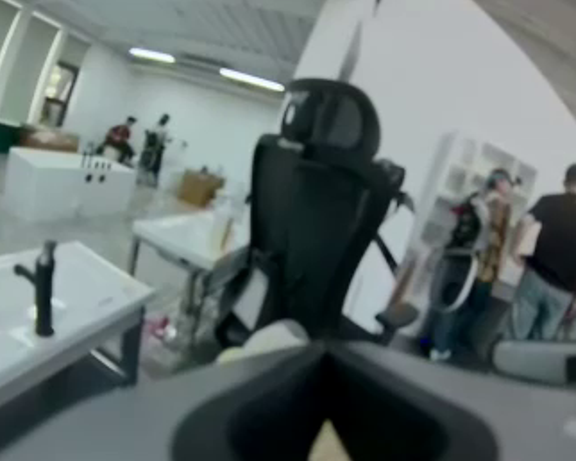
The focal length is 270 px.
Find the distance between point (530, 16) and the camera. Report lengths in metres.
3.21 m.

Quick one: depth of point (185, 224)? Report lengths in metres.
1.49 m.

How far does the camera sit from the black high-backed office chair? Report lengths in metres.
0.66 m.

